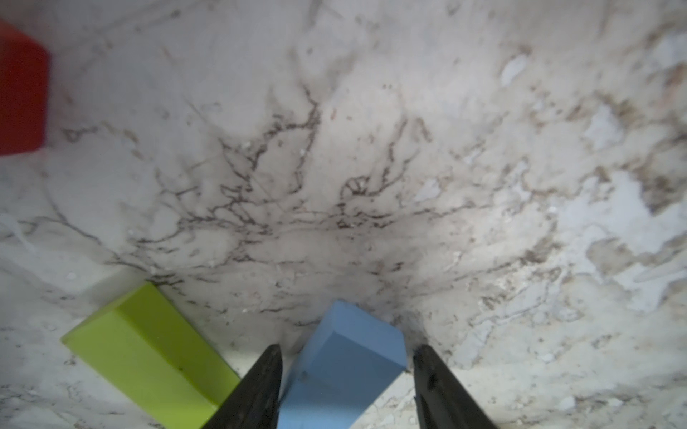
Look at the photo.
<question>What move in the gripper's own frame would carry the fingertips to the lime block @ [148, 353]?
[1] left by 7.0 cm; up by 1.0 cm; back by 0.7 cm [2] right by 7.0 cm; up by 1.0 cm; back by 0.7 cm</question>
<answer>1</answer>
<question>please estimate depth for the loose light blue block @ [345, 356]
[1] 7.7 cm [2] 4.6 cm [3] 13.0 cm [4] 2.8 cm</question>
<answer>1</answer>
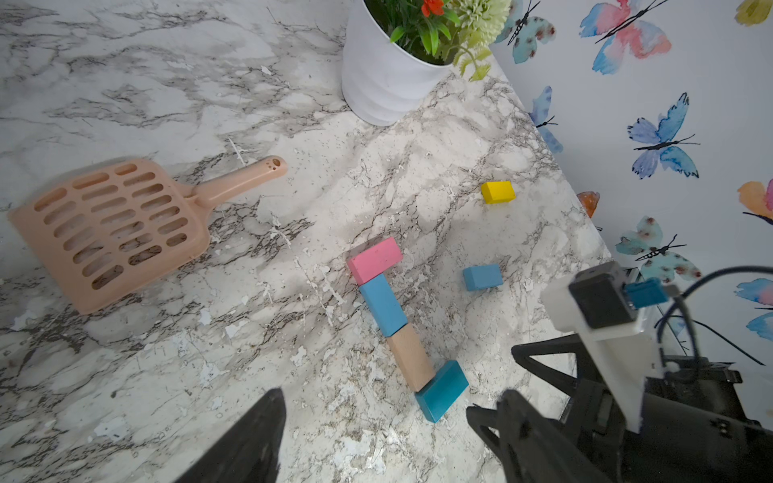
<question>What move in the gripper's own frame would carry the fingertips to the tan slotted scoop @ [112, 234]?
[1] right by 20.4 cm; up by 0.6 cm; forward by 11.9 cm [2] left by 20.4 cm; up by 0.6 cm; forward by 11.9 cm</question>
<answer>2</answer>
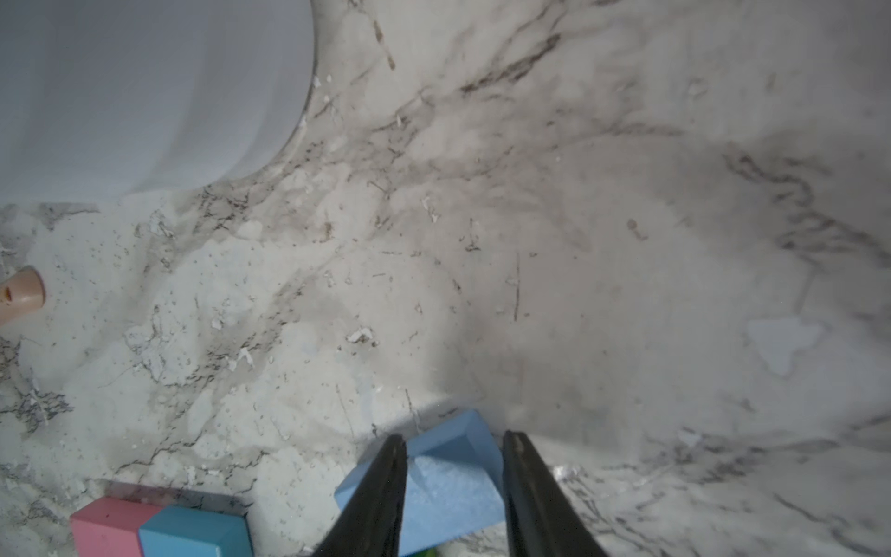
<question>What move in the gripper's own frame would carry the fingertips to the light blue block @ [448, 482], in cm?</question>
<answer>left by 0.0 cm; down by 0.8 cm; back by 0.3 cm</answer>
